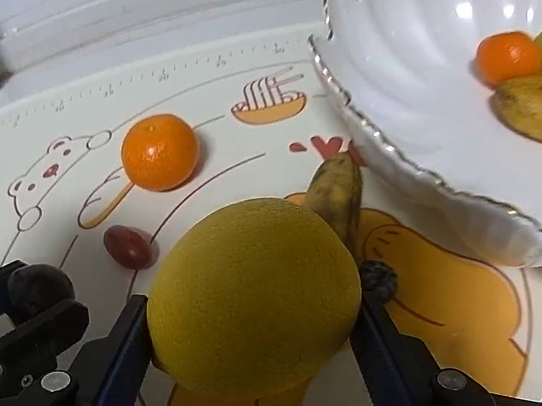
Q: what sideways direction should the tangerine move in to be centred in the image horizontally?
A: right
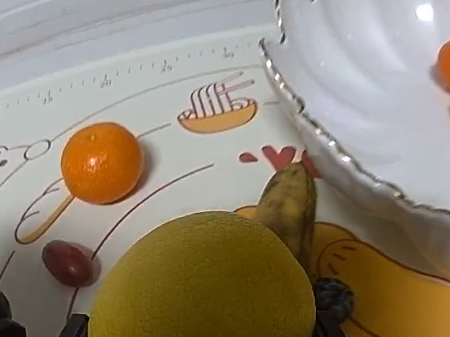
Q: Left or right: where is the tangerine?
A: left
